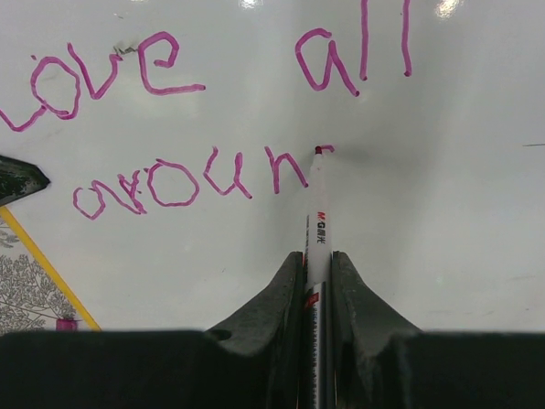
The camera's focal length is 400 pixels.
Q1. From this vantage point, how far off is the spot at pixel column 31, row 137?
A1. About 20 cm.

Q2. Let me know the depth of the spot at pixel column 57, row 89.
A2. About 18 cm.

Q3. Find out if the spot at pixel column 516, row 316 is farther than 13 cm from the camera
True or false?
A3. True.

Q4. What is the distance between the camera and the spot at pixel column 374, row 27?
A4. About 14 cm.

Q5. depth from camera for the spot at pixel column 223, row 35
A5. About 15 cm.

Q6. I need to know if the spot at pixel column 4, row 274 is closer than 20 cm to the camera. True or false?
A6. False.

